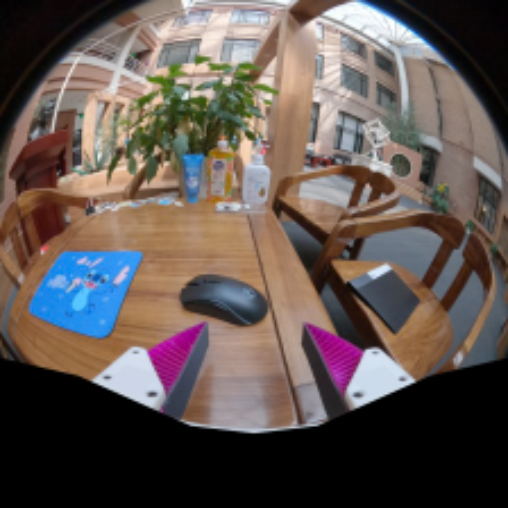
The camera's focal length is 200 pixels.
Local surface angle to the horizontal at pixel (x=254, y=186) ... 88°
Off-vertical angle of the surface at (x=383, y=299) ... 85°
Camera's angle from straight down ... 56°
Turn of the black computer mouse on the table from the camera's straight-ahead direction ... 81°
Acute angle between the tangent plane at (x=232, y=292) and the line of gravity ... 75°
